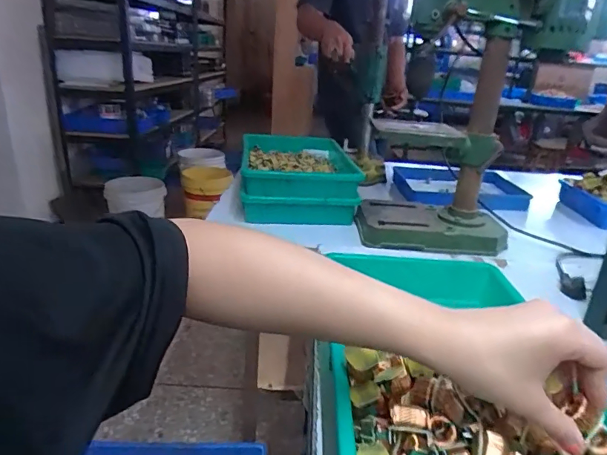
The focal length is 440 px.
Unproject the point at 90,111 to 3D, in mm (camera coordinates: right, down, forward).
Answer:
(-1198, -651, 2494)

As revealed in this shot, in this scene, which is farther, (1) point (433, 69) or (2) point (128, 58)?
(2) point (128, 58)

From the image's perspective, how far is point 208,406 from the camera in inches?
54.95

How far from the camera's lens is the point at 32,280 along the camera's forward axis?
23.3 cm

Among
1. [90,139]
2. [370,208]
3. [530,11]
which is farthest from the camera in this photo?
[90,139]

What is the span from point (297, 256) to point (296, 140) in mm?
914

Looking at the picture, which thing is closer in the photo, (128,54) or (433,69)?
(433,69)

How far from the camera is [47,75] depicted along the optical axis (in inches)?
86.90

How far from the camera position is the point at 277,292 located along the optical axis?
312 millimetres

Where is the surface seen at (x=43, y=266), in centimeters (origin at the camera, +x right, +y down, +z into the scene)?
(-14.1, 2.1, 24.1)

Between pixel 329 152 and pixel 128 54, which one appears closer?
pixel 329 152

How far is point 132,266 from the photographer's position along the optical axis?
28.6 cm

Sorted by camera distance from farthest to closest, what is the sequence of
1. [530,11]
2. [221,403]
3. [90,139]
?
[90,139] > [221,403] > [530,11]

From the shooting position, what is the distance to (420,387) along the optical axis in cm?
35.9

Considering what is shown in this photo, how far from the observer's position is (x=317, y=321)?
314 millimetres

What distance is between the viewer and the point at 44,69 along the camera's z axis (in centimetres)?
214.9

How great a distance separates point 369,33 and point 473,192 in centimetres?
56.9

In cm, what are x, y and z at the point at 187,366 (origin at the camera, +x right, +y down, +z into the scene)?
(-39.5, 47.4, 150.2)

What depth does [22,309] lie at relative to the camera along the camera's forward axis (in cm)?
22.4

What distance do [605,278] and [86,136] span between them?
258.4 cm

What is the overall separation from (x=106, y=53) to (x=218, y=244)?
2.297 meters

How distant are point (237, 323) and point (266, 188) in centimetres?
56.6

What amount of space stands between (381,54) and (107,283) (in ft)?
3.249
